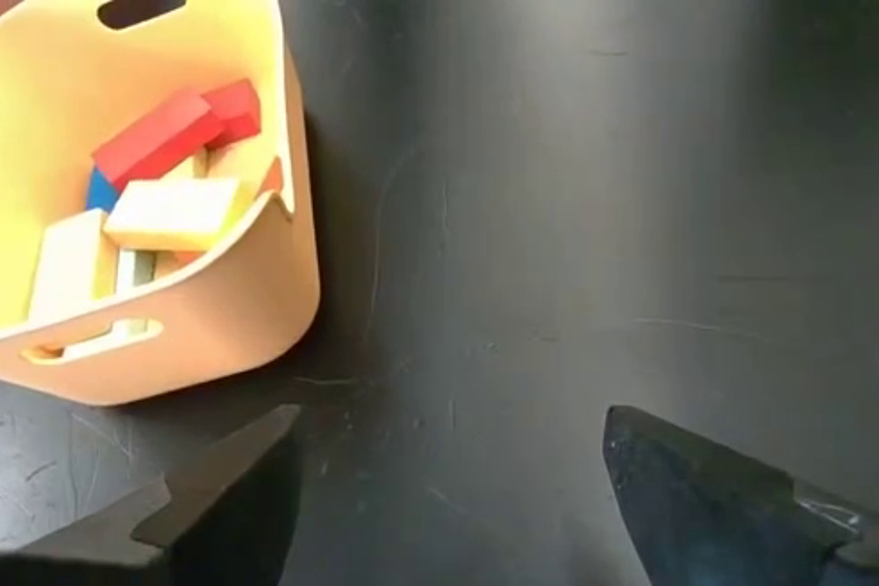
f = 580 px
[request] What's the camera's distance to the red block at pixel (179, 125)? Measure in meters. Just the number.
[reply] 0.282
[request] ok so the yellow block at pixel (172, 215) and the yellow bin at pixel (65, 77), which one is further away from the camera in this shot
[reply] yellow bin
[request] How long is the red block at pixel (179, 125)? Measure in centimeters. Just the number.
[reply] 6.0
